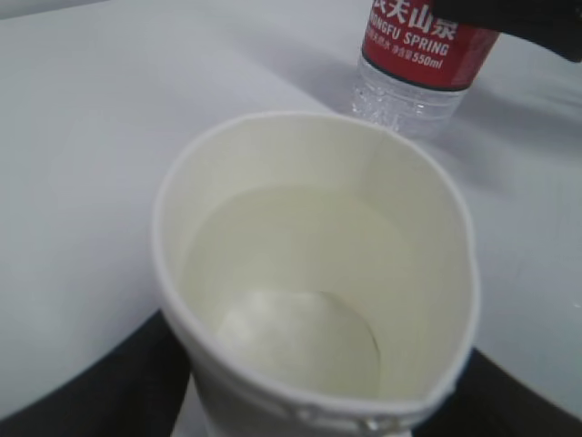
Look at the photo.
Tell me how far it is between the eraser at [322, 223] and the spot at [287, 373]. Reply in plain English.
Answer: I can't see the eraser here.
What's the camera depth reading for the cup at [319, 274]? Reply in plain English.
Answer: From where the picture was taken, the cup at [319, 274] is about 14.5 cm away.
